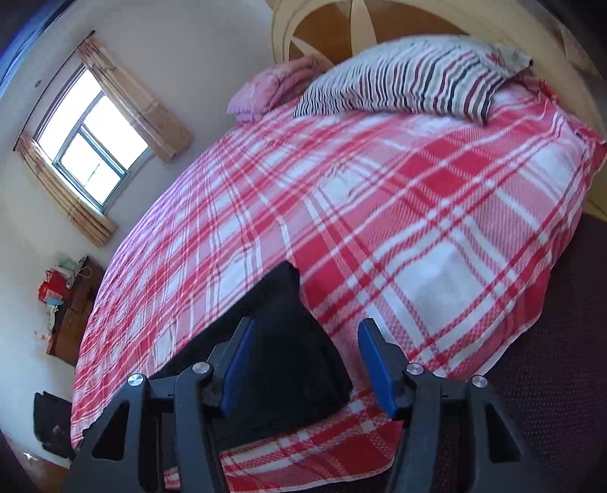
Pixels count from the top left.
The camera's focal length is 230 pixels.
the camera and the point at (146, 241) more than 60 centimeters apart?
yes
In this image, which is closer: the point at (294, 231) or the point at (173, 397)?
the point at (173, 397)
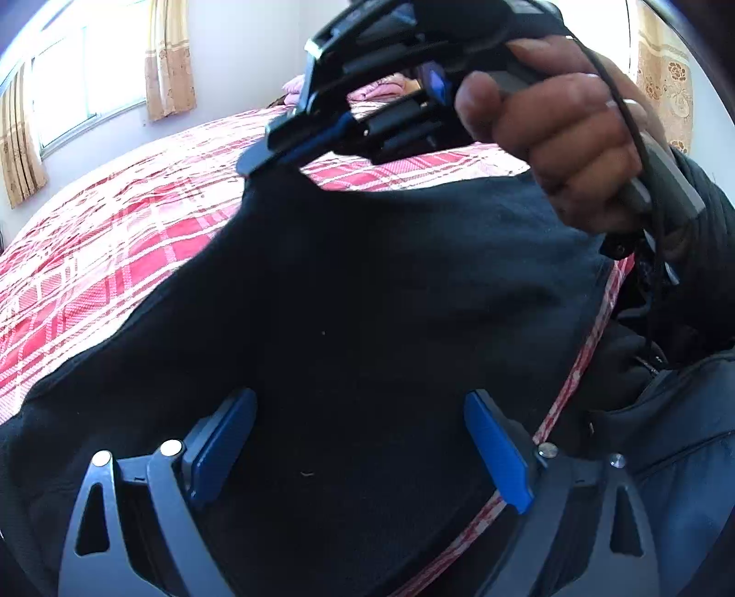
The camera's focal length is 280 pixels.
the camera and the point at (330, 552) more than 4 centimeters apart?
yes
In this image, which is closer: the point at (258, 86) or the point at (355, 253)?
the point at (355, 253)
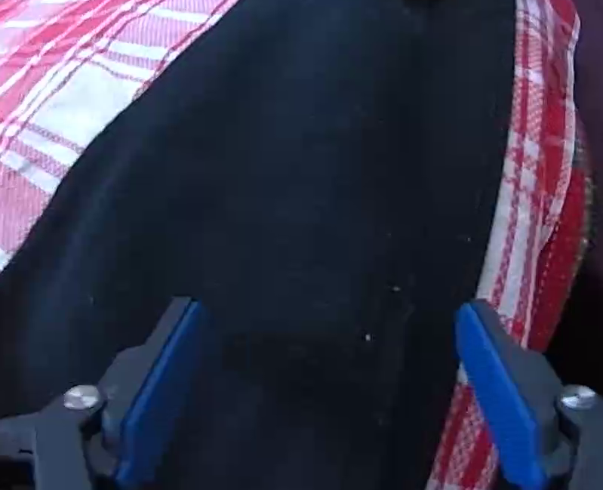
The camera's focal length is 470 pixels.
the camera and the point at (137, 229) more than 18 centimeters apart?
no
In this image, which is closer: the point at (209, 212) or the point at (179, 46)?
the point at (209, 212)
